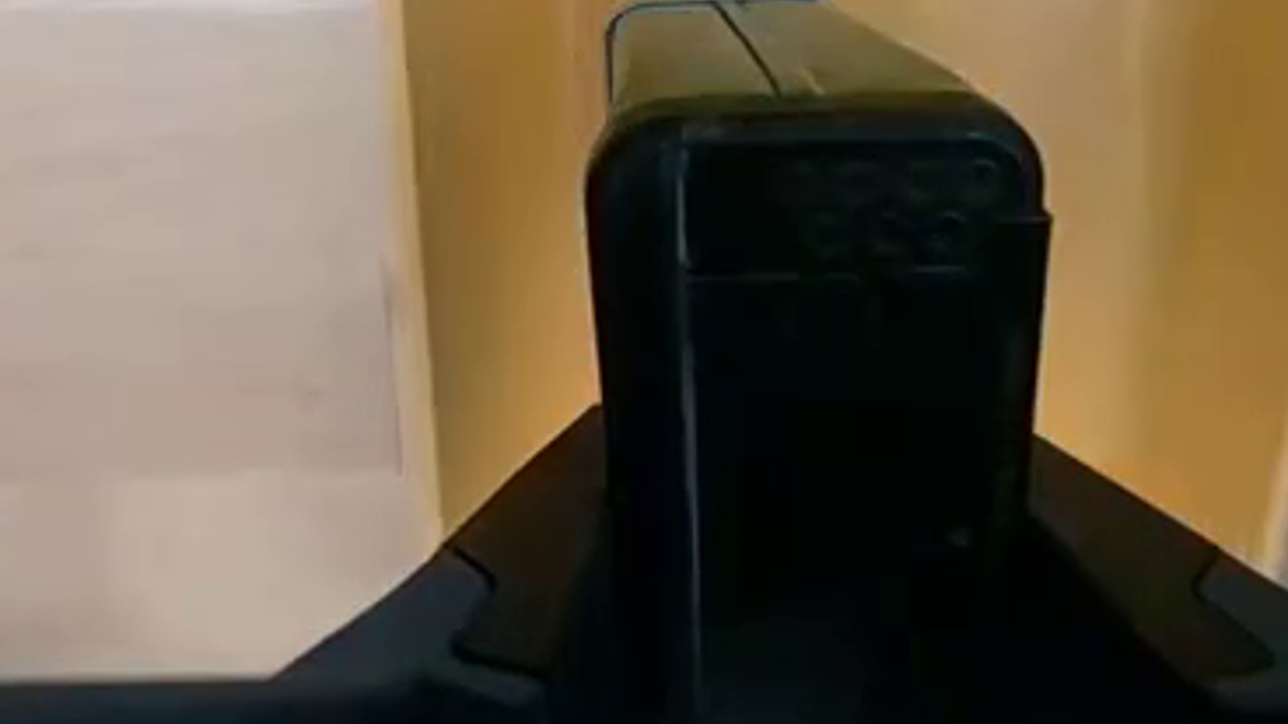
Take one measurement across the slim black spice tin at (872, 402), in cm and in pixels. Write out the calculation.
Actual size ~ 2.9 cm
Edges: (605, 418), (1035, 393)
Apparent size = sqrt((1035 - 605)**2 + (418 - 393)**2) = 431 px
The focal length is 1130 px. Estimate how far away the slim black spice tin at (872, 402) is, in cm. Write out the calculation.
Distance from the camera = focal length * actual size / apparent size = 1130 * 2.9 / 431 = 7.6 cm
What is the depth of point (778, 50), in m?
0.090
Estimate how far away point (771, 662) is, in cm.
8.2
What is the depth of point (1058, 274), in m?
0.220
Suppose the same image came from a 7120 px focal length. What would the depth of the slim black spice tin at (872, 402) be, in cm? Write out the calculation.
Distance from the camera = focal length * actual size / apparent size = 7120 * 2.9 / 431 = 47.9 cm
